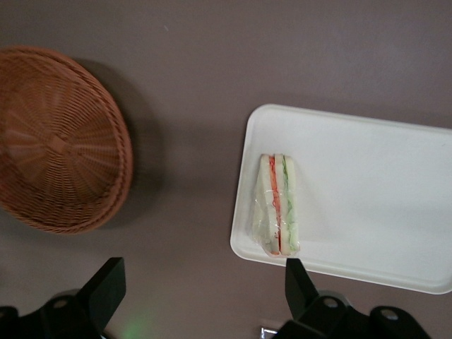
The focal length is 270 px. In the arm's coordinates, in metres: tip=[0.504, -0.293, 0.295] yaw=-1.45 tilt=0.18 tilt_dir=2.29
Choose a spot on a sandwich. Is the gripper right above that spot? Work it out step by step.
Sandwich: at (275, 224)
Where the gripper would land: (245, 159)
Gap right in the picture ≈ 0.048 m
Gap up in the picture ≈ -0.074 m
Picture right, in the arm's axes = (cos(yaw), sin(yaw)) = (cos(-1.45), sin(-1.45)) = (0.121, -0.993)
Picture up, in the arm's axes = (-sin(yaw), cos(yaw)) = (0.993, 0.121)
Move = gap right * picture right + gap up * picture up = 0.048 * (0.121, -0.993) + (-0.074) * (0.993, 0.121) = (-0.068, -0.057) m
Target = tip + move = (0.504, -0.293) + (-0.068, -0.057) = (0.436, -0.350) m
Length of the move = sqrt((-0.068)^2 + (-0.057)^2) = 0.089 m
Lined up (within 0.02 m)? 0.089 >= 0.02, so no
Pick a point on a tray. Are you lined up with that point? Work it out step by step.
Tray: at (374, 176)
Where the gripper would land: (245, 159)
Gap right in the picture ≈ 0.197 m
Gap up in the picture ≈ -0.024 m
Picture right, in the arm's axes = (cos(yaw), sin(yaw)) = (cos(-1.45), sin(-1.45)) = (0.121, -0.993)
Picture up, in the arm's axes = (-sin(yaw), cos(yaw)) = (0.993, 0.121)
Move = gap right * picture right + gap up * picture up = 0.197 * (0.121, -0.993) + (-0.024) * (0.993, 0.121) = (0.000, -0.199) m
Target = tip + move = (0.504, -0.293) + (0.000, -0.199) = (0.504, -0.492) m
Length of the move = sqrt(0.000^2 + (-0.199)^2) = 0.199 m
Lined up (within 0.02 m)? 0.199 >= 0.02, so no
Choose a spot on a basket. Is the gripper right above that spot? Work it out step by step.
Basket: at (66, 147)
Where the gripper would land: (245, 159)
Gap right in the picture ≈ -0.296 m
Gap up in the picture ≈ 0.018 m
Picture right, in the arm's axes = (cos(yaw), sin(yaw)) = (cos(-1.45), sin(-1.45)) = (0.121, -0.993)
Picture up, in the arm's axes = (-sin(yaw), cos(yaw)) = (0.993, 0.121)
Move = gap right * picture right + gap up * picture up = -0.296 * (0.121, -0.993) + 0.018 * (0.993, 0.121) = (-0.018, 0.296) m
Target = tip + move = (0.504, -0.293) + (-0.018, 0.296) = (0.486, 0.003) m
Length of the move = sqrt((-0.018)^2 + 0.296^2) = 0.297 m
Lined up (within 0.02 m)? 0.297 >= 0.02, so no
